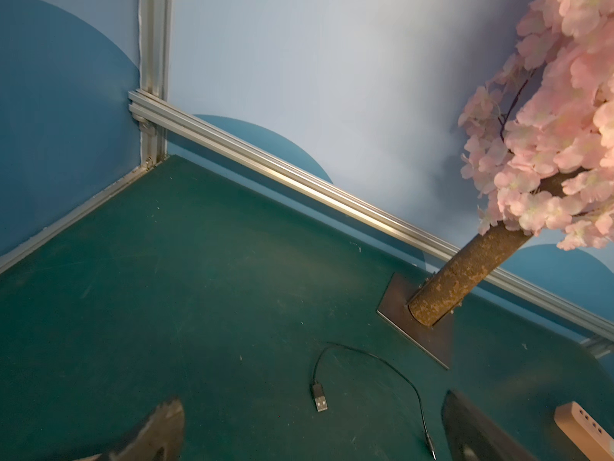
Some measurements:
Estimate depth: the spot at column 228, row 23.
A: 16.1 inches
B: 23.8 inches
C: 7.4 inches
D: 10.9 inches
-> A
Tell me which of the spot at column 414, row 381 and the spot at column 202, row 386 sits nearer to the lens.
A: the spot at column 414, row 381
B: the spot at column 202, row 386
-> B
If I'm looking through this camera, how far away is the spot at column 360, row 375?
A: 6.7 inches
B: 12.9 inches
-> B
I'd like the distance from the camera to the spot at column 477, row 328.
A: 32.3 inches
B: 19.7 inches
-> B
If I'm looking through this camera, how far away is the spot at column 571, row 213?
A: 6.7 inches
B: 28.0 inches
C: 17.4 inches
D: 10.8 inches
-> D
